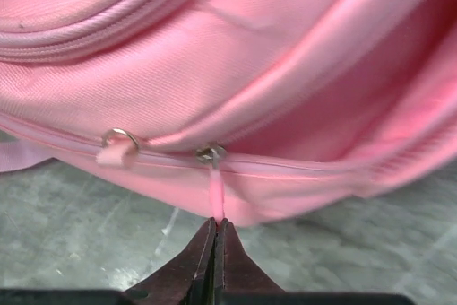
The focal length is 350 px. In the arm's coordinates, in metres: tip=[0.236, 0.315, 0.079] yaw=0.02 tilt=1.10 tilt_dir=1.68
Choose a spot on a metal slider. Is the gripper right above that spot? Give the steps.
Metal slider: pixel (209, 154)
Where the gripper would land: (243, 241)
Gap right in the image ≈ 0.000 m
Gap up in the image ≈ 0.027 m
Image right, in the arm's axes = (cos(yaw), sin(yaw)) = (cos(0.02), sin(0.02)) = (1.000, 0.020)
Image up, in the arm's axes = (-sin(yaw), cos(yaw)) = (-0.020, 1.000)
Move = gap right · image right + gap up · image up = 0.000 · (1.000, 0.020) + 0.027 · (-0.020, 1.000) = (-0.001, 0.027) m
Target = tip + move = (0.236, 0.315) + (-0.001, 0.027) = (0.235, 0.342) m
Distance to move = √((-0.001)² + 0.027²) = 0.027 m
Lined up (within 0.02 m)? 0.027 ≥ 0.02, so no
